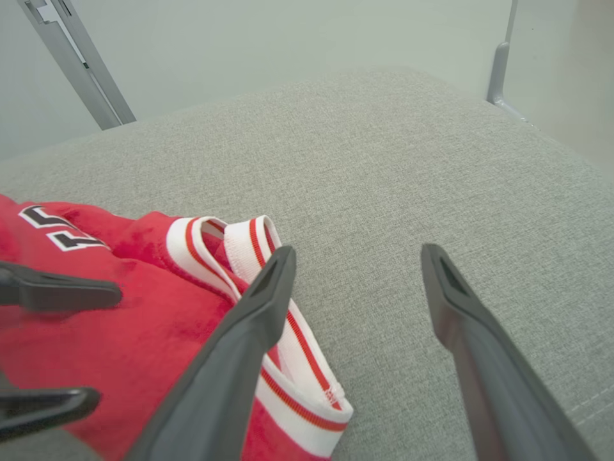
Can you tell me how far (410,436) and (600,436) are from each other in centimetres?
9.0

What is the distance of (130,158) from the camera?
0.330 m

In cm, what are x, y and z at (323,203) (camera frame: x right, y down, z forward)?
(1.3, -2.0, 23.3)

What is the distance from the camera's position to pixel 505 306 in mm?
162

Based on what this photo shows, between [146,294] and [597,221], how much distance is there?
0.883 feet

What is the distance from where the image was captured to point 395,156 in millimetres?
262

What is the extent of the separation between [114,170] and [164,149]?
49 millimetres

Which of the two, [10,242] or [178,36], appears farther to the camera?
[178,36]

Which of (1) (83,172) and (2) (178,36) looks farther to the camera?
(2) (178,36)

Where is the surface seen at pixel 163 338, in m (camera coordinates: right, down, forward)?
(-0.055, 0.042, 0.129)

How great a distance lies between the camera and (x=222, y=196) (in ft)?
0.847

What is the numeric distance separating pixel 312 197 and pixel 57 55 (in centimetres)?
68.4

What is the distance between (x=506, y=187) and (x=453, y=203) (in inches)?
1.82

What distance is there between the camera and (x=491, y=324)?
6.8 cm

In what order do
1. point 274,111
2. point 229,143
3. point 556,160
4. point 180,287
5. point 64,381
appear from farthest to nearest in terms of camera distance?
point 274,111 > point 229,143 > point 556,160 > point 180,287 > point 64,381

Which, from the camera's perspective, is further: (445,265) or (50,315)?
(50,315)

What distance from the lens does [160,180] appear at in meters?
0.289

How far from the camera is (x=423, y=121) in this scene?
302mm

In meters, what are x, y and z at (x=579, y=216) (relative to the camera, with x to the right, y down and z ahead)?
(0.186, -0.009, 0.192)

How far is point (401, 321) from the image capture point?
16.6 centimetres

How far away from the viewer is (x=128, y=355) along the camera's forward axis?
12.3cm

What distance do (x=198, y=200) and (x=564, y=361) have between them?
260 mm

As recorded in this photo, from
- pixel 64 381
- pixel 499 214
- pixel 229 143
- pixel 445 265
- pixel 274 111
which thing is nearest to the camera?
pixel 445 265
